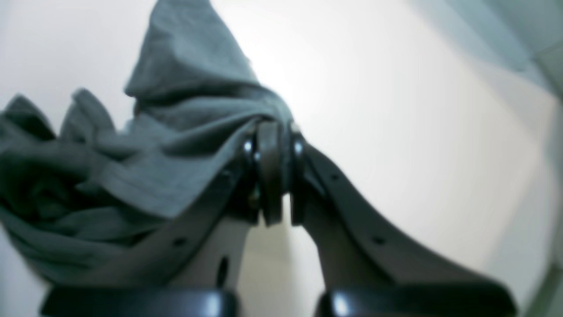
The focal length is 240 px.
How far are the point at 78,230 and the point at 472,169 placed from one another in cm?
47.7

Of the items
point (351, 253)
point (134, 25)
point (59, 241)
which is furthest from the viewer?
point (134, 25)

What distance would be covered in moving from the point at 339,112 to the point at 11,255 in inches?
15.25

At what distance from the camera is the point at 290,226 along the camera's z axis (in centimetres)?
28.8

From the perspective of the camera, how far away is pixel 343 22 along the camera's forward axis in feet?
1.11

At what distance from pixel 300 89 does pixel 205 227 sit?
276 millimetres

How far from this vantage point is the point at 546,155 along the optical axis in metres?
0.37

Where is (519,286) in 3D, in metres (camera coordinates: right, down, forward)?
(0.331, 0.178, 0.330)

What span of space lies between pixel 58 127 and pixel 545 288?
660mm

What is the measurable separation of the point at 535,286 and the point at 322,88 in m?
0.41

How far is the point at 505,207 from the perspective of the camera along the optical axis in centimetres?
34.6

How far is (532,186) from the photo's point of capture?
14.14 inches

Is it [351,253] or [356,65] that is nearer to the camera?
[351,253]

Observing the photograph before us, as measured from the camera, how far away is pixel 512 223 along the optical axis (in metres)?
0.34

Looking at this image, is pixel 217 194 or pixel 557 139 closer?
pixel 217 194

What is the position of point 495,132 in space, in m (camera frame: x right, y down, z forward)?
(0.321, -0.040, 0.360)

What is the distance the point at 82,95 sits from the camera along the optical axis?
0.841 feet

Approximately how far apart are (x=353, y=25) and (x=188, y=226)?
36.6 centimetres

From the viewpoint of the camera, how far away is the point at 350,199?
0.07 meters

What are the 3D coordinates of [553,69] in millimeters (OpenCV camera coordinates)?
(448, -147, 387)

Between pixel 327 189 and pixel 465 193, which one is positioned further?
pixel 465 193

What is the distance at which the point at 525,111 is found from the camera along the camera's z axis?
376 millimetres

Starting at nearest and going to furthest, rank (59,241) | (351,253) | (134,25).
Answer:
(351,253), (59,241), (134,25)
